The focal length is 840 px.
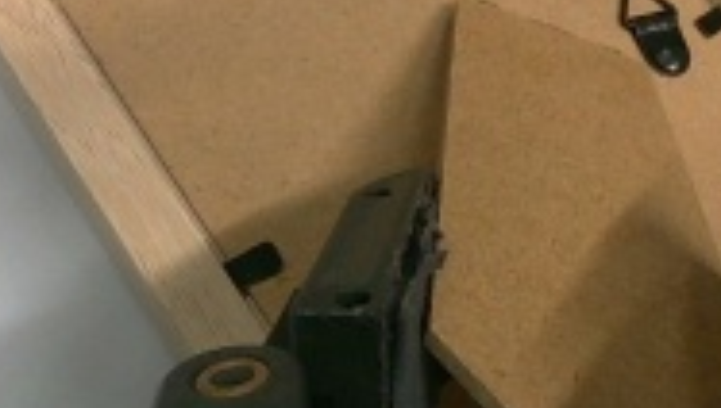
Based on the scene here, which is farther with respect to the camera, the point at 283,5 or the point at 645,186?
the point at 283,5

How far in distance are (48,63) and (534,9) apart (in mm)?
74

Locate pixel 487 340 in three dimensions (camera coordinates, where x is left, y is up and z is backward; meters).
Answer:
(-0.012, -0.013, -0.078)

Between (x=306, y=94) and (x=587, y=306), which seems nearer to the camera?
(x=587, y=306)

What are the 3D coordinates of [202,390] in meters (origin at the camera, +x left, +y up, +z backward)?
(0.012, -0.015, -0.069)

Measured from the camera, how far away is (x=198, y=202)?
0.389 feet

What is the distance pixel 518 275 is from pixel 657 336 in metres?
0.016

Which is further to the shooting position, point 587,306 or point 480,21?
point 480,21

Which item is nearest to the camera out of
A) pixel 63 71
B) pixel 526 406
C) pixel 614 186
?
pixel 526 406

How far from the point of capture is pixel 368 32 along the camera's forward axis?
133 mm

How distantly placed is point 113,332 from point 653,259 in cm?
8.6

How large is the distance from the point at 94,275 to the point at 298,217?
0.131 ft

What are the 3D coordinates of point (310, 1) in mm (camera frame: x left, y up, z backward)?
(7, 31, -133)

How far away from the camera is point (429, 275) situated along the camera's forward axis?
8.0cm

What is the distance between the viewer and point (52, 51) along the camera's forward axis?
4.67 inches

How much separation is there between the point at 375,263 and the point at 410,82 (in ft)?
0.203

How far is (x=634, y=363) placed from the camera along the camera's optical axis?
0.079 meters

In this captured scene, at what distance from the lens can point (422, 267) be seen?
0.078m

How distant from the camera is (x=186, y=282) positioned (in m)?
0.111

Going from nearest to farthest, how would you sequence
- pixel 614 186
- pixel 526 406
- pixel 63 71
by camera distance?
pixel 526 406 < pixel 614 186 < pixel 63 71

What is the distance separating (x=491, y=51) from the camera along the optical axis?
0.384 feet

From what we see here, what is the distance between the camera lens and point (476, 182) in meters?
0.093
